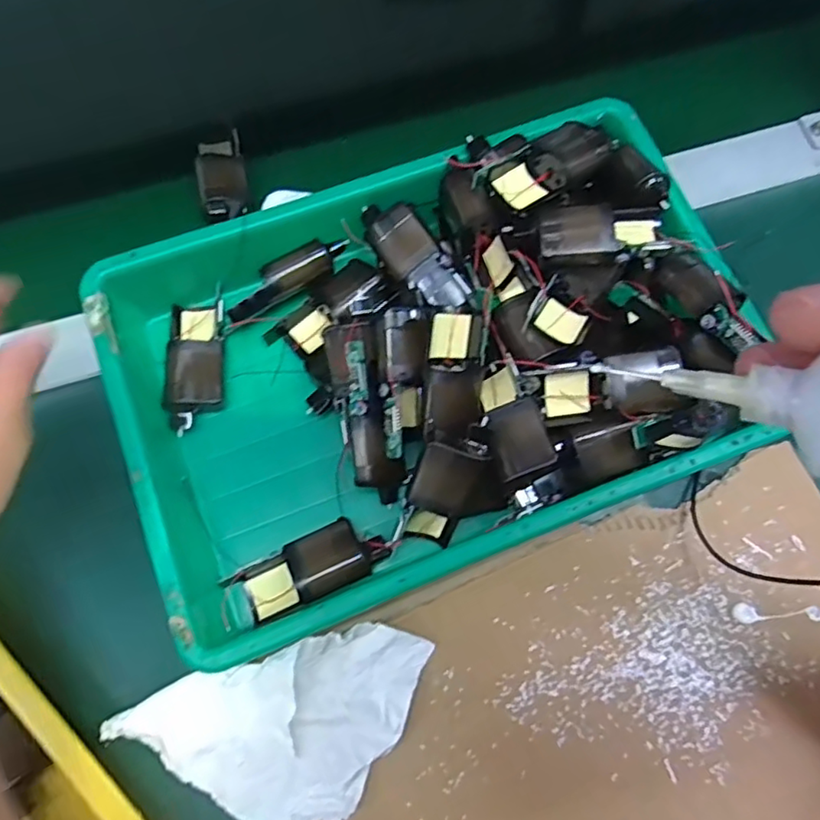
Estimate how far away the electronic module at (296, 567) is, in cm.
35.6
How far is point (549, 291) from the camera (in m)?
0.33
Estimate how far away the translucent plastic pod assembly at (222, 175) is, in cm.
45.5
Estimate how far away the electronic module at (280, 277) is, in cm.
39.6
